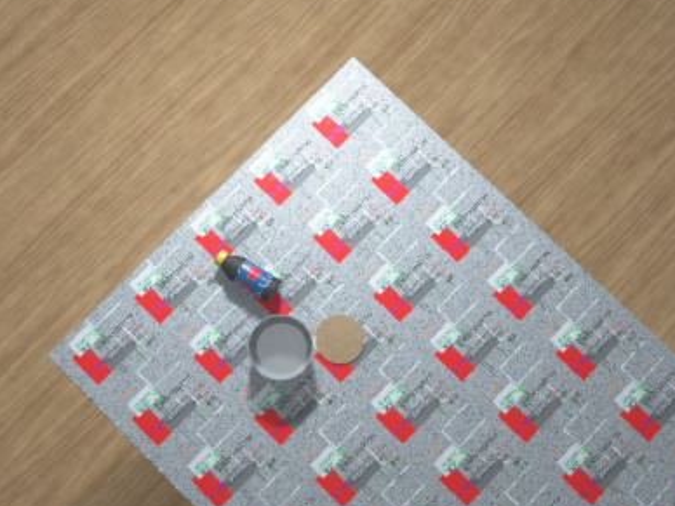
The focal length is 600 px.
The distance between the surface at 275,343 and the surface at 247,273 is 0.14 meters.
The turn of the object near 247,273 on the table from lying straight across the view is 32°.
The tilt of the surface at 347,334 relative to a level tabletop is 0°.
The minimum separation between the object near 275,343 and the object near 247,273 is 0.03 meters.
